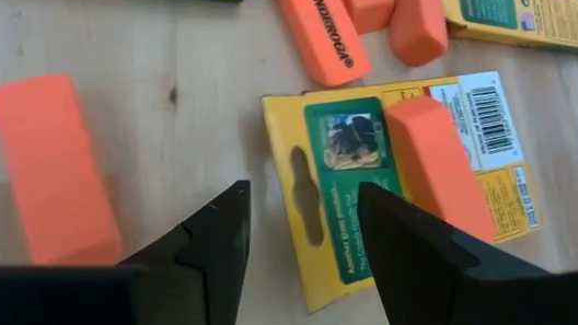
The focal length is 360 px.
[request] The box at pixel x=326, y=124: how far in front of the fingers, along the direction the hand points?
[reply] Around 2.5 centimetres to go.
[request] What move in the plane at right angles to the fingers makes the tool tip face the box at pixel x=326, y=124 head-on?
[reply] Move the gripper 0.9 centimetres to the right and 1.5 centimetres up.
[request] Which direction and how far sideways to align the fingertips with the orange eraser at pixel x=66, y=213?
[reply] Roughly 6.8 centimetres to the left.
